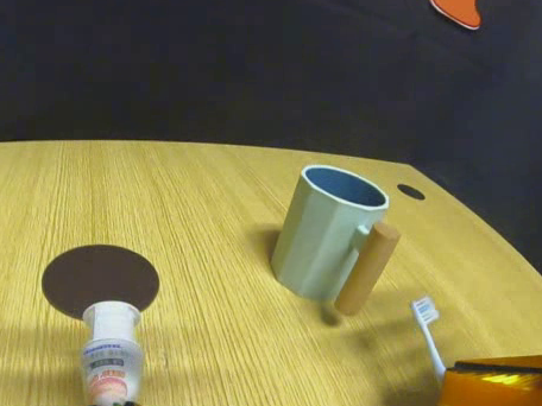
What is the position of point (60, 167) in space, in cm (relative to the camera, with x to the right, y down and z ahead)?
(-26.9, -5.9, 43.9)

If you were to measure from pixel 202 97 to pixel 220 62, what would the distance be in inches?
2.86

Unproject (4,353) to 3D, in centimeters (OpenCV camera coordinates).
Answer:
(-16.5, 11.1, 18.0)

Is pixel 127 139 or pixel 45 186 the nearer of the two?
pixel 45 186

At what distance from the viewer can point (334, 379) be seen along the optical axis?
25.7 cm

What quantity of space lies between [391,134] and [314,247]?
0.553m

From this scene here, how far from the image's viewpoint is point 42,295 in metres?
0.239

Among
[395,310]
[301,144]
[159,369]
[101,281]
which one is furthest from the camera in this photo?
[301,144]

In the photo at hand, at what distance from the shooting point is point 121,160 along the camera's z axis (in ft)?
1.636

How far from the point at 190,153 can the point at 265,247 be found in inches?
10.15

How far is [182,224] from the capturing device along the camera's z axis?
1.264ft

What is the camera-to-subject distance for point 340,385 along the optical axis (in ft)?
0.829

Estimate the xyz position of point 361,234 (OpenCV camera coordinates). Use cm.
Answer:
(7.3, 2.5, 29.5)

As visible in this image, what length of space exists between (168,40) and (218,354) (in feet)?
1.560

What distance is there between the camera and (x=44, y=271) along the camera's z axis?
26.2 cm

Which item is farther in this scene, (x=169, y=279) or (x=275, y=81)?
(x=275, y=81)

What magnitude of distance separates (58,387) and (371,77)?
0.708 meters

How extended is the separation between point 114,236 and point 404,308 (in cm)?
30.4

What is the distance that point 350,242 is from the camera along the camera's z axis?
30.7 centimetres

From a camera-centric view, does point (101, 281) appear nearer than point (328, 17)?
Yes

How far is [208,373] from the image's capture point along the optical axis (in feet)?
0.749

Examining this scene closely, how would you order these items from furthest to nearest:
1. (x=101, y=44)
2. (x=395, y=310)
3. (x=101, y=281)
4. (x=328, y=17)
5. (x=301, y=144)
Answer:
(x=301, y=144), (x=328, y=17), (x=101, y=44), (x=395, y=310), (x=101, y=281)

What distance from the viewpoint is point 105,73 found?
493 millimetres
